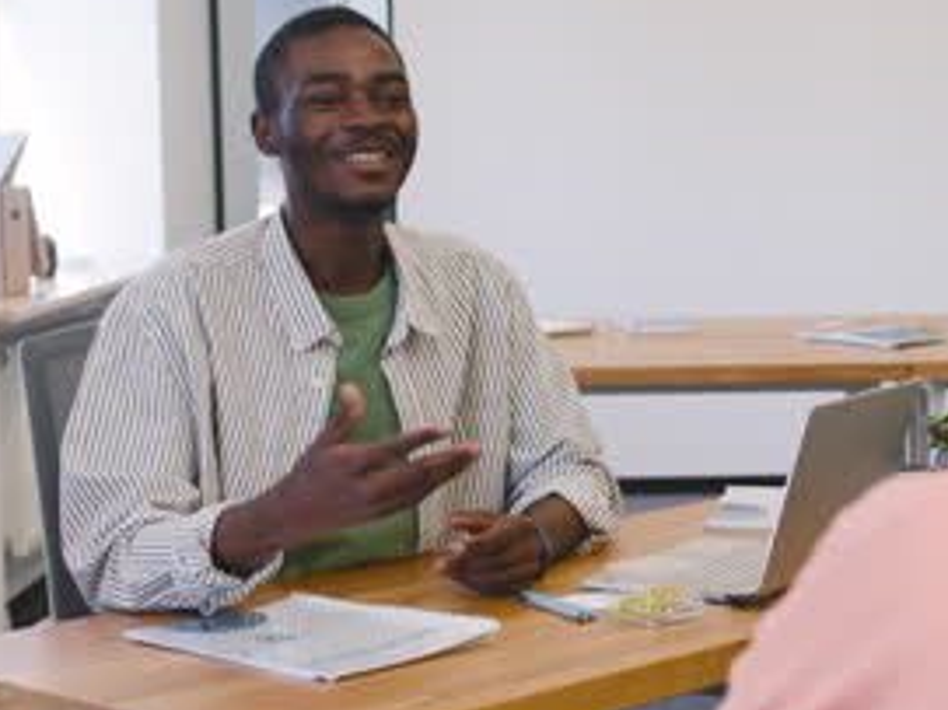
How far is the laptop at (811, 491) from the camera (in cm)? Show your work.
Edge pixels: (644, 590), (920, 381)
True span: about 38.7 cm
Span in pixels = sqrt((920 - 644)^2 + (590 - 381)^2) = 346 px
Focal length: about 2220 px
Depth = focal length * true span / span in pixels = 2220 * 38.7 / 346 = 248.3 cm
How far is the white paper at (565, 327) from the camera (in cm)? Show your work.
Edge pixels: (542, 328), (595, 328)
True span: about 13.1 cm
Span in pixels = 595 - 542 = 53 px
Depth = focal length * true span / span in pixels = 2220 * 13.1 / 53 = 548.7 cm
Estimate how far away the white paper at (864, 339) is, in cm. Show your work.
Edge pixels: (802, 337), (944, 337)
True span: about 32.9 cm
Span in pixels = 944 - 802 = 142 px
Depth = focal length * true span / span in pixels = 2220 * 32.9 / 142 = 514.4 cm
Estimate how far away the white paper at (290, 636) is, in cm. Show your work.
Edge pixels: (126, 638), (498, 624)
True span: about 37.6 cm
Span in pixels = sqrt((498 - 126)^2 + (638 - 624)^2) = 372 px
Depth = focal length * true span / span in pixels = 2220 * 37.6 / 372 = 224.4 cm
